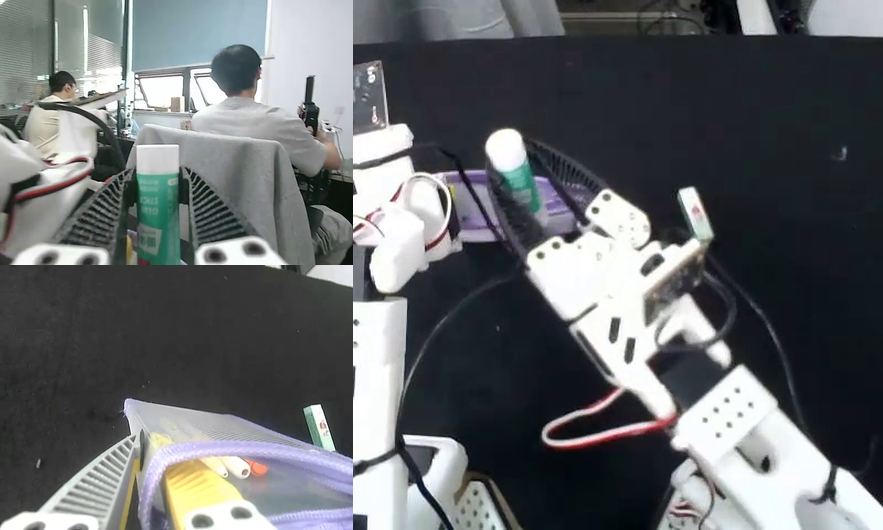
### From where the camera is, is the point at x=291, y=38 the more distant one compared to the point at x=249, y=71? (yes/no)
Yes.

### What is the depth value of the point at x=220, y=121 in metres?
It's 0.91 meters away.

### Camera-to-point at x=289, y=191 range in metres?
The point at x=289, y=191 sits about 0.66 meters away.

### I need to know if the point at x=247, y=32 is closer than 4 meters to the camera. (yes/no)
Yes.

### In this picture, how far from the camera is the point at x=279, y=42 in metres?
1.91 meters, roughly.

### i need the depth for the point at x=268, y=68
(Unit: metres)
That's 1.97 meters.

